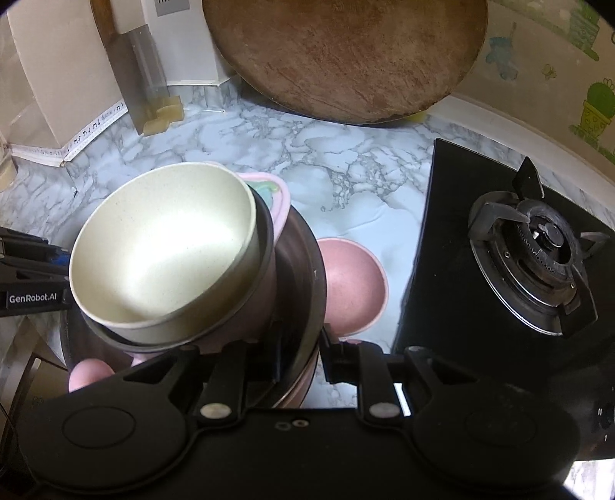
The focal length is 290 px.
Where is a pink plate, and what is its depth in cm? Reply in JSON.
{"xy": [357, 287], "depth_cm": 20.1}
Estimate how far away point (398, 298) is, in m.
0.247
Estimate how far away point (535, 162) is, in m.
0.377
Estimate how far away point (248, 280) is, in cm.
11.7
